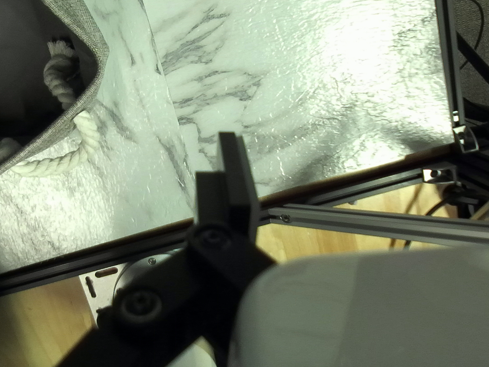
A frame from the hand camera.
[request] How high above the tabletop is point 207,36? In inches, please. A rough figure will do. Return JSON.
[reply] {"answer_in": 0}
